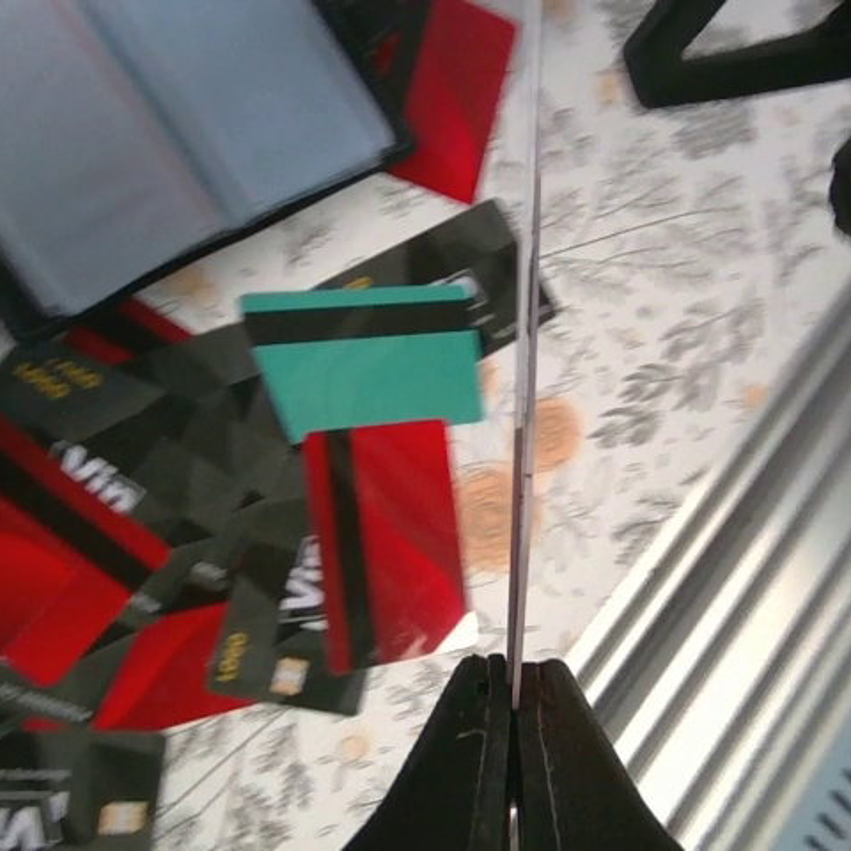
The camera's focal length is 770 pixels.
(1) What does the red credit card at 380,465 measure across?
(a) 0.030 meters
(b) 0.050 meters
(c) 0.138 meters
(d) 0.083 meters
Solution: b
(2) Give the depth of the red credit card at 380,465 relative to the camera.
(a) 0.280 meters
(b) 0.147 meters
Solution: a
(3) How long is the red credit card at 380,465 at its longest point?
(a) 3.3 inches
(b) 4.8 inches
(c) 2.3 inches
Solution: a
